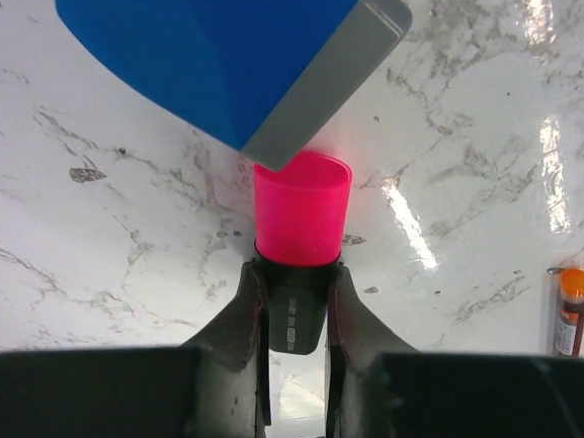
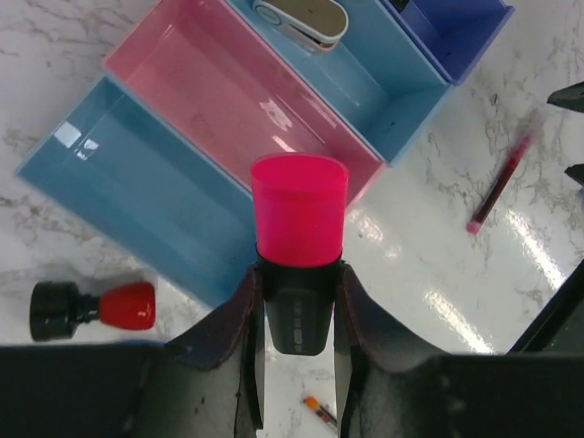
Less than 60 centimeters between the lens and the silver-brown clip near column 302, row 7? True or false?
true
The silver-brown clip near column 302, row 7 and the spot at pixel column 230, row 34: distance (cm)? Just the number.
5.5
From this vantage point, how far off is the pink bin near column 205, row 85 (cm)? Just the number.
29.7
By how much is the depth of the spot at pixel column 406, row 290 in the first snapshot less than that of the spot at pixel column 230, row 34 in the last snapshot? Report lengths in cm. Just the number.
10.0
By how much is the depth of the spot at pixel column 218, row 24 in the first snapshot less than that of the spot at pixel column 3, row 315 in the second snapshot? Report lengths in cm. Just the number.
21.9
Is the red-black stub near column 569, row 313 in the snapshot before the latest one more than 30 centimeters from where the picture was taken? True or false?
false
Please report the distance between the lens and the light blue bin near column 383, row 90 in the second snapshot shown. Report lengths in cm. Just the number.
33.8
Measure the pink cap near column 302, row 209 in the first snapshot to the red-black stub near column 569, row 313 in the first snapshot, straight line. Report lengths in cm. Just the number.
12.5
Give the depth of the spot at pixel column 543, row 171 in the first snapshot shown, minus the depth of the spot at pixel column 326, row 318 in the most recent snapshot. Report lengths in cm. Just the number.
-2.5
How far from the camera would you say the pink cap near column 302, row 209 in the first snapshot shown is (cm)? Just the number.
10.7
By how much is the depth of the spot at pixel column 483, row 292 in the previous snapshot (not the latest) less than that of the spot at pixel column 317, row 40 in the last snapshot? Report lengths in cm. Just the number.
13.6
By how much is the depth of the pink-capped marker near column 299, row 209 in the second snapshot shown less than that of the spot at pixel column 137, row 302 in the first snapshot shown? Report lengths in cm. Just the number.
6.4
